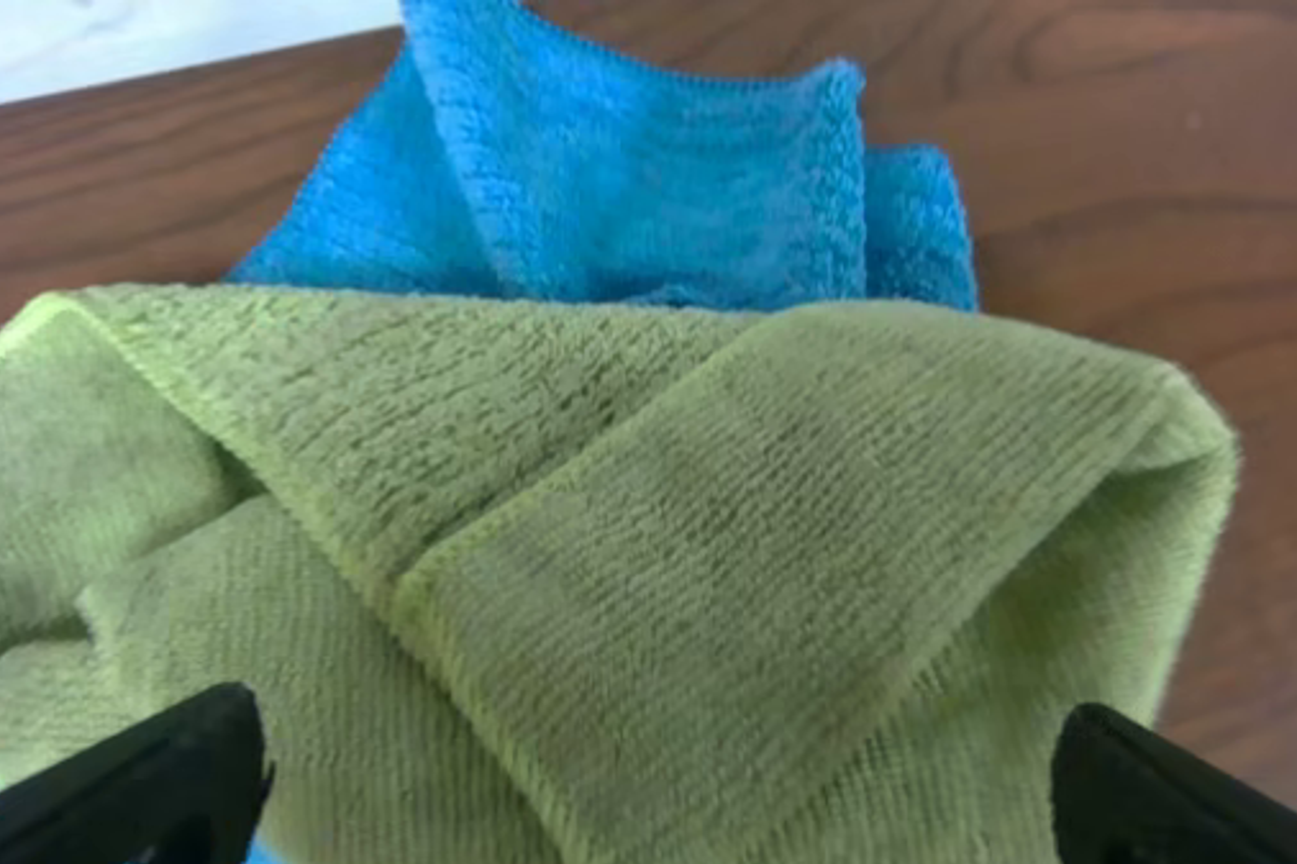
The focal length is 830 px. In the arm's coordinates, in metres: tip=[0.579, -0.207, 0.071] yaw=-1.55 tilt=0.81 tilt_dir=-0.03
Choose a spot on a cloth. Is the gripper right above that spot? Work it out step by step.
Cloth: pixel (544, 170)
Going straight down, the gripper lands at: (636, 772)
Gap right in the image ≈ -0.022 m
Gap up in the image ≈ 0.123 m
Image right, in the arm's axes = (cos(yaw), sin(yaw)) = (cos(-1.55), sin(-1.55)) = (0.021, -1.000)
Image up, in the arm's axes = (-sin(yaw), cos(yaw)) = (1.000, 0.021)
Move = gap right × image right + gap up × image up = -0.022 × (0.021, -1.000) + 0.123 × (1.000, 0.021) = (0.123, 0.025) m
New position = tip + move = (0.579, -0.207) + (0.123, 0.025) = (0.702, -0.182) m
Length of the move = √(0.123² + 0.025²) = 0.126 m
Lined up (within 0.02 m)? 0.126 ≥ 0.02, so no
